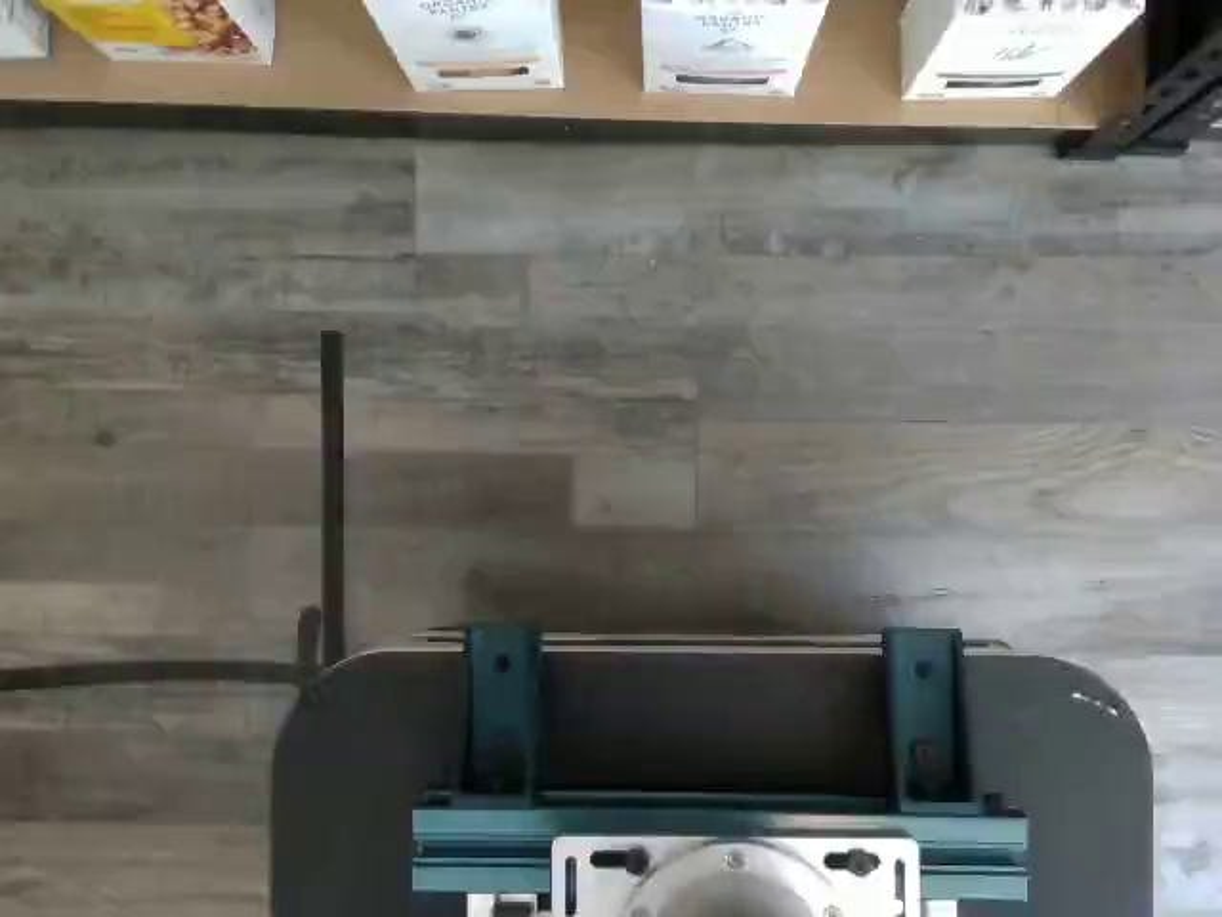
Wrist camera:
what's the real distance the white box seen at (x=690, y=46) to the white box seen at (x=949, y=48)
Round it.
Straight line: 18 cm.

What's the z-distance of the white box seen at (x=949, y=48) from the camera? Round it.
Its depth is about 80 cm.

